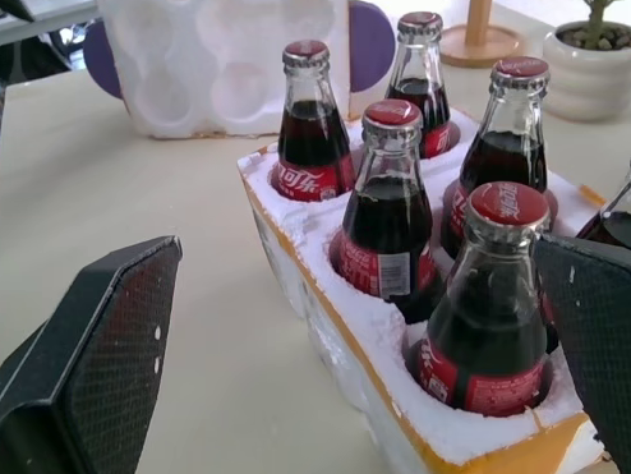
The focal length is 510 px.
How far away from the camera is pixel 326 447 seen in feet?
0.991

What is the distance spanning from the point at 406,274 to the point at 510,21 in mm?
672

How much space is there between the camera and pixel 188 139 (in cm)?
59.2

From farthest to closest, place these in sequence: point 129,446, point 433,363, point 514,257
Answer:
1. point 433,363
2. point 514,257
3. point 129,446

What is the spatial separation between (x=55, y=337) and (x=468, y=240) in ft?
0.538

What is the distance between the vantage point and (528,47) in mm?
708

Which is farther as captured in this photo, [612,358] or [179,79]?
[179,79]

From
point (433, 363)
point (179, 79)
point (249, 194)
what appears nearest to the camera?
point (433, 363)

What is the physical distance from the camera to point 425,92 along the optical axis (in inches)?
13.70

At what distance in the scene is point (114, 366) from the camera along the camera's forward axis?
0.220 feet

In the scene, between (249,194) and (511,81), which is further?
(249,194)

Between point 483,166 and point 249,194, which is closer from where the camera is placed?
point 483,166

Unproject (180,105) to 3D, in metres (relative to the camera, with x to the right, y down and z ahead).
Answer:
(-0.150, -0.147, 0.549)

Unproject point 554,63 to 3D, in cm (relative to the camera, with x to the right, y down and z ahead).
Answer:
(25.7, -18.7, 55.0)

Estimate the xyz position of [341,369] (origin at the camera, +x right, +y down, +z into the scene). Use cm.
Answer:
(1.5, 8.0, 30.4)

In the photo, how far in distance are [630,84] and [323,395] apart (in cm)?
47.6

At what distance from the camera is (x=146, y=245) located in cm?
8.6

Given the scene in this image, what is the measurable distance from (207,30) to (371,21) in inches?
6.88

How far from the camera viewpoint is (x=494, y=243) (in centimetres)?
18.7

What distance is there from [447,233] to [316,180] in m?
0.089

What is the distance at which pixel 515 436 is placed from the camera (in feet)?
0.683

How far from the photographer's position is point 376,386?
24.0 centimetres
